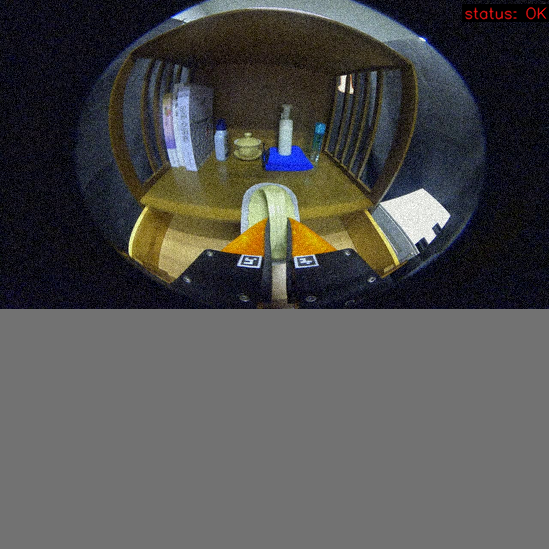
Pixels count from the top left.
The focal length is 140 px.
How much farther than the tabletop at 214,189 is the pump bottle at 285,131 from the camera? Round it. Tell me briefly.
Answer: The gap is 13 cm.
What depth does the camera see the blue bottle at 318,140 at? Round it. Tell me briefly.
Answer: About 43 cm.
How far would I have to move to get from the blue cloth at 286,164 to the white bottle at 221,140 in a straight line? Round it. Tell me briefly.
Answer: Around 20 cm, point to point.
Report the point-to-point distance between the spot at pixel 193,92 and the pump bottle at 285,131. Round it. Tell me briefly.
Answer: ~29 cm
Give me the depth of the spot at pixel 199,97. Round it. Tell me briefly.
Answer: 29 cm or so.
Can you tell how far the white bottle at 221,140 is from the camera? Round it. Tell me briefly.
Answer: Around 37 cm.
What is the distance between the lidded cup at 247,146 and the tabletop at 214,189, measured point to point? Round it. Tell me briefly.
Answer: Roughly 16 cm in a straight line.
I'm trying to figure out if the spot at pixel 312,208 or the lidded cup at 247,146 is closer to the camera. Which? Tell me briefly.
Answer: the spot at pixel 312,208
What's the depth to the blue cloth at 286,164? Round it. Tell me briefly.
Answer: It's about 38 cm away.
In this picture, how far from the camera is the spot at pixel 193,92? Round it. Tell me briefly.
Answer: It's roughly 25 cm from the lens.
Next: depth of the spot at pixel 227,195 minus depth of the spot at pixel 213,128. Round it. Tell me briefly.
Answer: Around -19 cm, I think.
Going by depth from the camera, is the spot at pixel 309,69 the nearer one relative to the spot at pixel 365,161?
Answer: No
